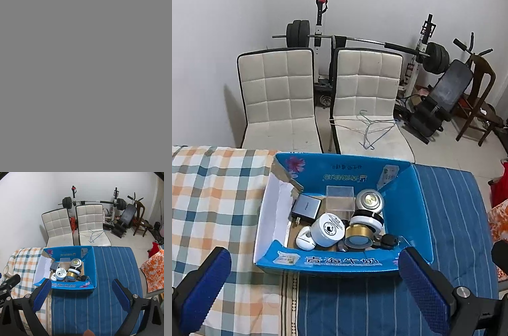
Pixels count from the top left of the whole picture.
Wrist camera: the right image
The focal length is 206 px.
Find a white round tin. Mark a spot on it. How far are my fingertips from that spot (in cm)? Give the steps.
Where the fingertips would meet: at (313, 241), depth ≈ 13.1 cm
White round tin: at (328, 228), depth ≈ 43.7 cm
Forward = object depth - fingertip depth = 43.7 - 13.1 = 30.6 cm
Right of the fingertips ≈ 3.3 cm
Down from the fingertips ≈ 5.3 cm
Total distance = √(forward² + right² + down²) = √(30.6² + 3.3² + 5.3²) = 31.2 cm
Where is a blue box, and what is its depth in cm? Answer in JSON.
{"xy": [421, 208], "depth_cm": 40.7}
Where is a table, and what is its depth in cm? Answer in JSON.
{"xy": [379, 328], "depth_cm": 36.4}
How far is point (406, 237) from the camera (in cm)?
42.3
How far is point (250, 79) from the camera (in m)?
0.958
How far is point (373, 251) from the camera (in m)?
0.444
